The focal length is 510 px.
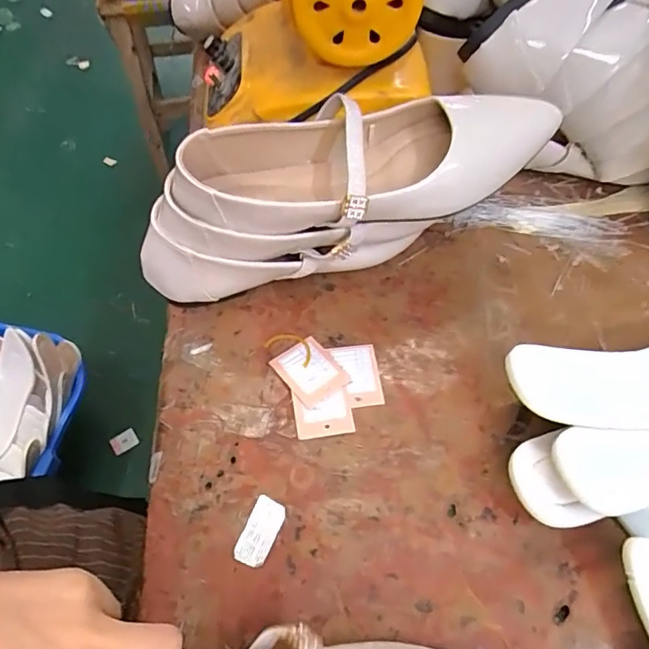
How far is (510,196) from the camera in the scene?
44.9 centimetres

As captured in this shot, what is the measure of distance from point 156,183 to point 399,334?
1355 mm

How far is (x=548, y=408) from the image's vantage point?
1.031 ft

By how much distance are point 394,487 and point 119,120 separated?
171.1 cm

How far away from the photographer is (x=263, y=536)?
0.314 m

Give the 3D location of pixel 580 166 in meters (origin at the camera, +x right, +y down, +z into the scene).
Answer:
(0.225, -0.138, 0.451)

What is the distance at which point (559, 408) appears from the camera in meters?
0.316

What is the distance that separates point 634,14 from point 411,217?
0.745 ft

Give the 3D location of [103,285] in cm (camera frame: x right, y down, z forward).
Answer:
(-71.7, -12.6, 166.6)

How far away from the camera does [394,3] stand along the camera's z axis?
0.364 metres

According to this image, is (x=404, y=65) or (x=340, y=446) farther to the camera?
(x=404, y=65)

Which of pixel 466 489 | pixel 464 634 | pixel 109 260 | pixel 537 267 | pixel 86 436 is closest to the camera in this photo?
pixel 464 634

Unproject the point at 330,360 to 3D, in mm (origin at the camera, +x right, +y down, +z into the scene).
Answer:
(4, 26, 376)

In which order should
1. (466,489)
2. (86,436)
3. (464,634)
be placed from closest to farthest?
(464,634) → (466,489) → (86,436)

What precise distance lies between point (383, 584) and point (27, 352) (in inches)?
36.37

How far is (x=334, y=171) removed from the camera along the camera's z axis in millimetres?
371

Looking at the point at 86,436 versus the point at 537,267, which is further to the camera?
the point at 86,436

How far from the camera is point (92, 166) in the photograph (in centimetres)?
161.9

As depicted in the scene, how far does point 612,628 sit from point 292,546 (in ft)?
0.612

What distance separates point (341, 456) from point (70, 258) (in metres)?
1.611

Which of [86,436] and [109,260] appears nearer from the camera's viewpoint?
[86,436]

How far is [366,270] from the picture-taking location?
1.356 ft

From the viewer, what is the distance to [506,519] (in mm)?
317
